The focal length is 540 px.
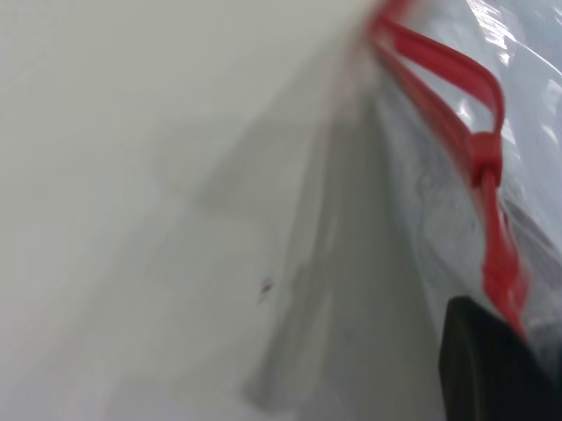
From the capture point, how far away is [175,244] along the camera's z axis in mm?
167

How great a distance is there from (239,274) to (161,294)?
26 millimetres

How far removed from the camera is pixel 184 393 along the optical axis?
149 mm

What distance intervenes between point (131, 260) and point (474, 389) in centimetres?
10.5

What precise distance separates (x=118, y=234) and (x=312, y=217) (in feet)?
0.218

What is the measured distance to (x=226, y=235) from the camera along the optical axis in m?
0.176

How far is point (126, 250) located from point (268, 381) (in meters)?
0.057

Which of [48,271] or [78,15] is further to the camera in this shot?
[78,15]

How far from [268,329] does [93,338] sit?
51 mm

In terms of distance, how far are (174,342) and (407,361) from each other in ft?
0.245

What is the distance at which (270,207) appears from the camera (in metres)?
0.187

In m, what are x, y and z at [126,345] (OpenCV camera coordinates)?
(-0.044, 0.036, 0.150)

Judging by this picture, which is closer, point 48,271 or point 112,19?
point 48,271

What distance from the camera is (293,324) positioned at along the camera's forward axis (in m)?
0.171

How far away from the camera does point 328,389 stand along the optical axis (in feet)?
0.532

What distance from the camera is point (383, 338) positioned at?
0.577ft

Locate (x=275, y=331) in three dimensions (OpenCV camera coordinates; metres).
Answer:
(-0.004, 0.036, 0.168)

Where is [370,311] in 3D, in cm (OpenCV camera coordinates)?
(2.8, 3.2, 18.0)

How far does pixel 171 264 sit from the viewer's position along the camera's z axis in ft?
0.537

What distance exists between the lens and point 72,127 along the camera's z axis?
0.574ft
